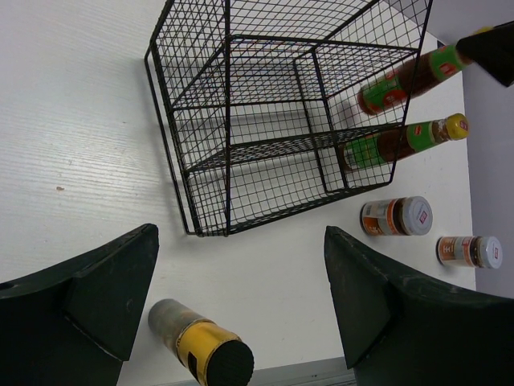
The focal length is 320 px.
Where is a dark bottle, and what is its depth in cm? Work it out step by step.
Location: (372, 150)
Edge pixels: (343, 158), (468, 125)
Size in the image = √((468 - 343)² + (158 - 125)²) = 129 px
Actual size ≈ 17.7 cm
Depth = focal length · actual size / size in the image = 320 · 17.7 / 129 = 43.9 cm
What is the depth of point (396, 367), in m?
0.07
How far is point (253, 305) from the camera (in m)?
0.42
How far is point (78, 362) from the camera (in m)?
0.08
